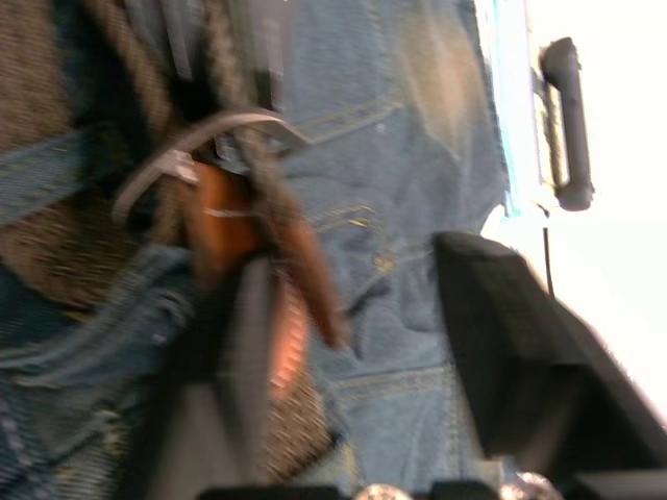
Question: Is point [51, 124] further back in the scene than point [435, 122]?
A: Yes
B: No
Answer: B

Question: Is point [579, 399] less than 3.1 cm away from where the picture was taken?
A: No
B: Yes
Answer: A

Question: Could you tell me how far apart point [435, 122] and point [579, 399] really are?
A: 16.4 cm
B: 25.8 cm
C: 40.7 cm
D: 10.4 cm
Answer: B

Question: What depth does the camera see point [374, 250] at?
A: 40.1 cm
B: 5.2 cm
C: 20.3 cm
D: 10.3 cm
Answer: C

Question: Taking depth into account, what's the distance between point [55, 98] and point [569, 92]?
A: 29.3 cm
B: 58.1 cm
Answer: B

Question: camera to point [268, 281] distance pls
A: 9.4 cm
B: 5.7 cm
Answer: A

